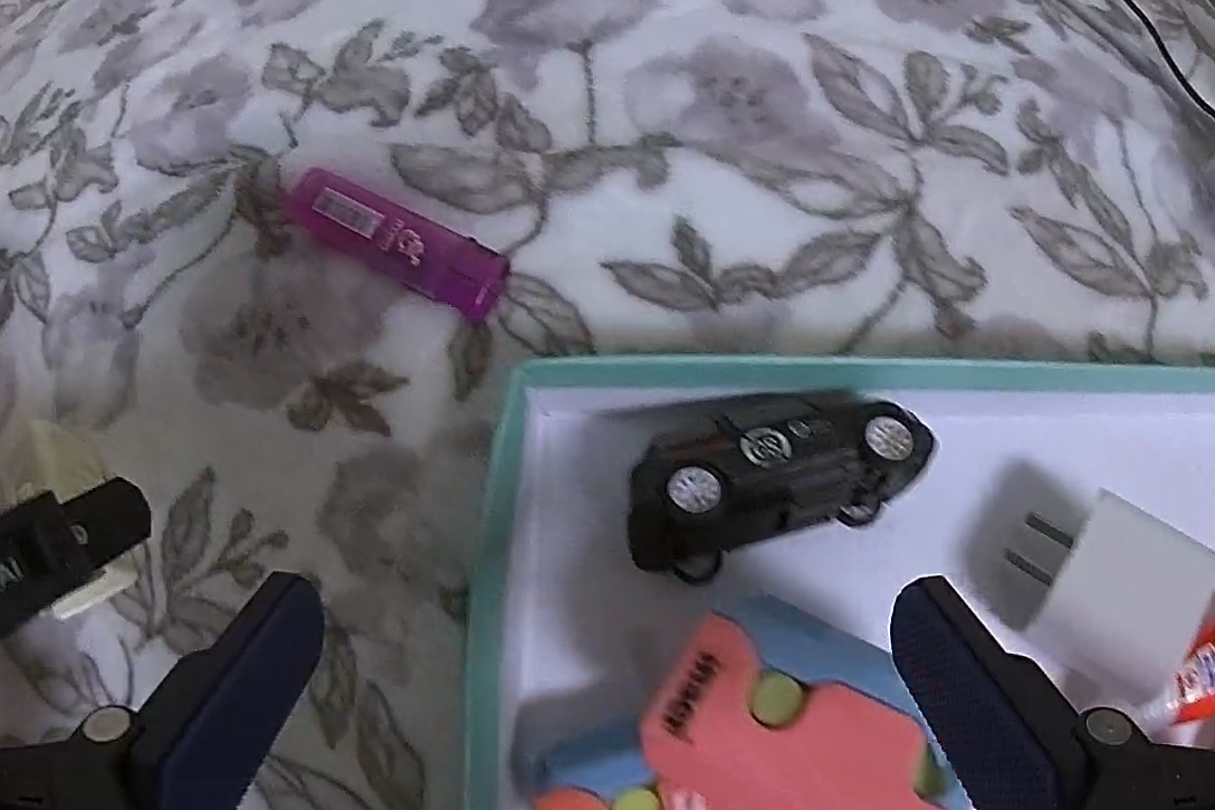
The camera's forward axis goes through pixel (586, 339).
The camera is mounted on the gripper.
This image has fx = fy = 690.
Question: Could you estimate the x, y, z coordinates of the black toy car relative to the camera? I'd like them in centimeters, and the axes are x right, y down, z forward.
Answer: [3.6, 2.1, 13.8]

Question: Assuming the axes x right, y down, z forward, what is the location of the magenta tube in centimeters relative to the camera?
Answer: [-5.9, -3.6, 19.0]

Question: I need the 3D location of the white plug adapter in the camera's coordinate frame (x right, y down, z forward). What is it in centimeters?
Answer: [11.7, 4.7, 12.8]

